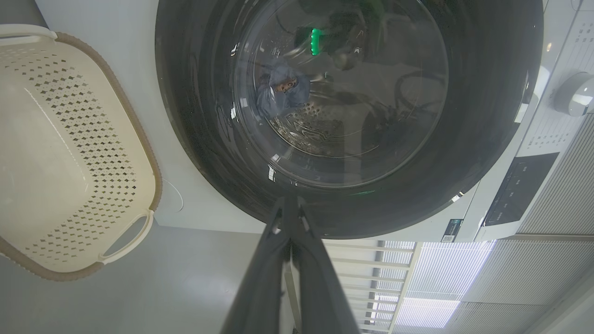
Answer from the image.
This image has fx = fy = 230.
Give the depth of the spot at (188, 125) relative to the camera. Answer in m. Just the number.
0.325
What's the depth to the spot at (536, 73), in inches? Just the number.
9.3
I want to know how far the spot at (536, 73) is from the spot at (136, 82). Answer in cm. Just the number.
53.0
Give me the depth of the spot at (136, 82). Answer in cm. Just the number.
34.4
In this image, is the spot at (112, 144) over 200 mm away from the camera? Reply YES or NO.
YES
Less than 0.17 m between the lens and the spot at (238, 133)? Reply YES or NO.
NO
